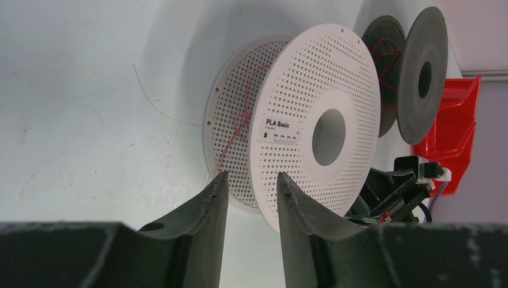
[request] Moving straight from the camera at a steady speed, which of the white perforated spool at 321,77 or the grey spool at 385,28 would be reached later?
[reply] the grey spool
[request] Suppose a hand presses on the camera-view right side of the grey spool at 385,28 and shoves it sideways; will the grey spool at 385,28 go away from the gripper or toward the gripper?
[reply] toward the gripper
[request] Pulled directly away from the camera, would the white perforated spool at 321,77 lead the way ahead of the grey spool at 385,28?
[reply] no
